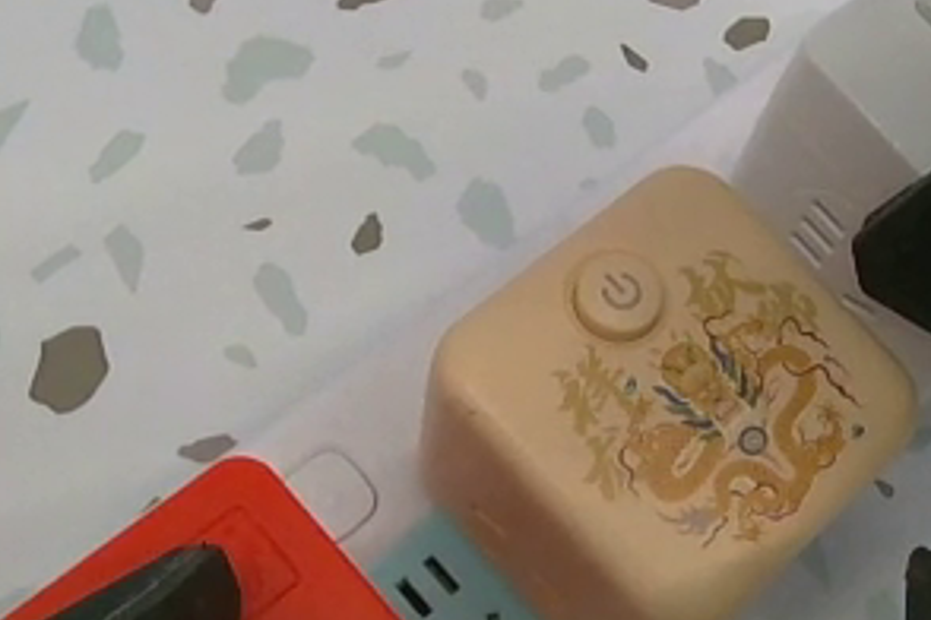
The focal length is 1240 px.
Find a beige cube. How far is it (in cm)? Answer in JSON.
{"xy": [660, 409], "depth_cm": 17.2}
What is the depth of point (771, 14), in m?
0.315
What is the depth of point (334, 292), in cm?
26.5
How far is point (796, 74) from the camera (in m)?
0.206
